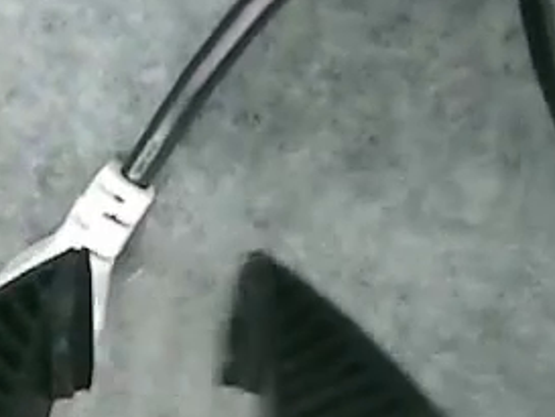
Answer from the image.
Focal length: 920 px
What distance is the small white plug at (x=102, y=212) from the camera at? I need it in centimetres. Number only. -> 15.8
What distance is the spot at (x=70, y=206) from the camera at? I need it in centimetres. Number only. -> 15.9
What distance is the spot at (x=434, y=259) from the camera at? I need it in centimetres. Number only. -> 17.2
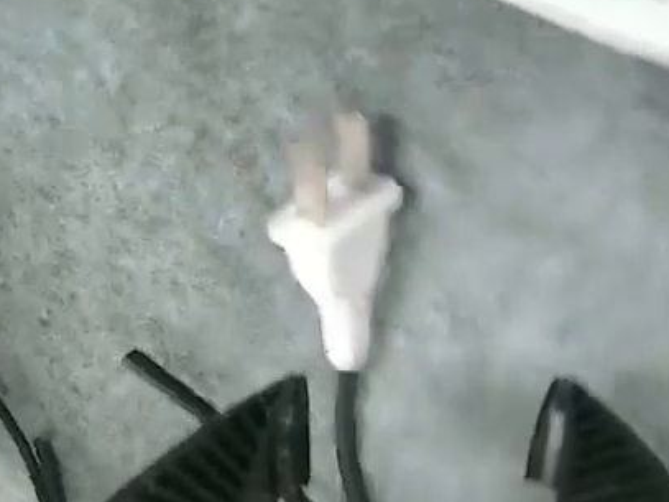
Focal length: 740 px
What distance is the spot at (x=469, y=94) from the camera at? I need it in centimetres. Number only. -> 14.2
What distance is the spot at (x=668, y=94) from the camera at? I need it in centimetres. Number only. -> 13.1
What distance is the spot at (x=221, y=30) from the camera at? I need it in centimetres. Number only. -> 15.3
